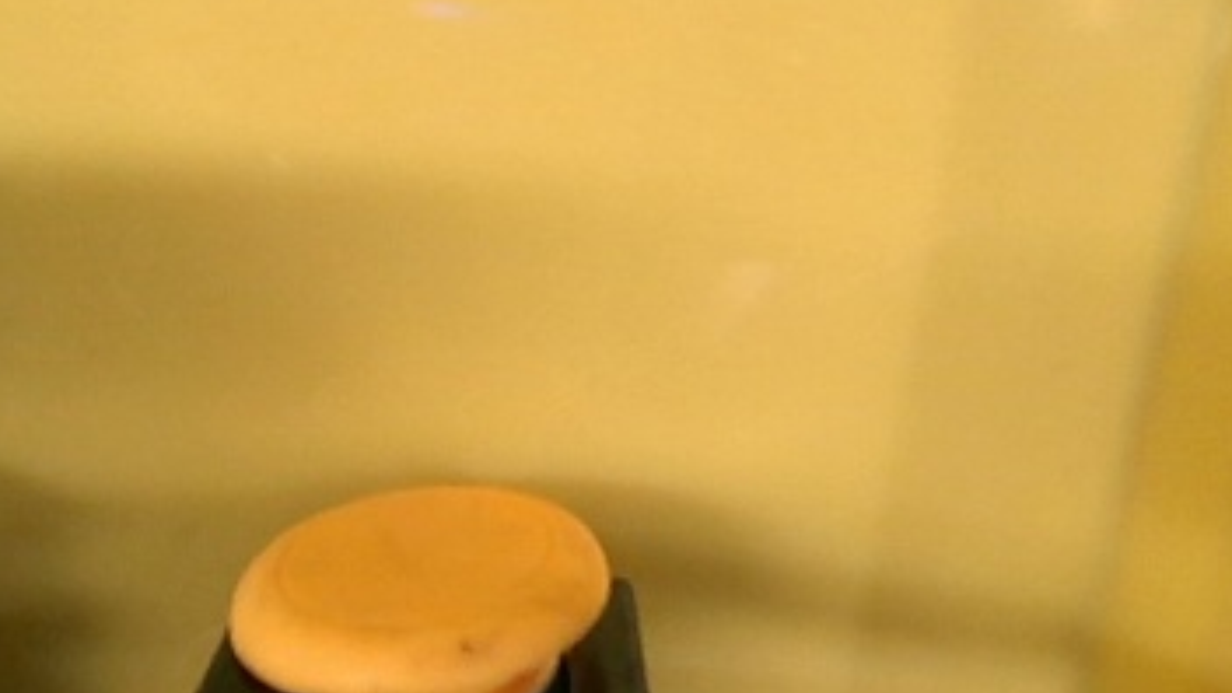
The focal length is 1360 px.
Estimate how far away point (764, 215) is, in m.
0.166
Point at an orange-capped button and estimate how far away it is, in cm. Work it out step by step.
Location: (421, 614)
Edge pixels: (232, 609), (603, 609)
Apparent size = 603 − 232 = 371 px
Actual size ≈ 3.7 cm
Depth = focal length × actual size / apparent size = 1360 × 3.7 / 371 = 13.6 cm
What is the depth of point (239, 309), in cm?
16.7
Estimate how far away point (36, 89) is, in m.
0.161
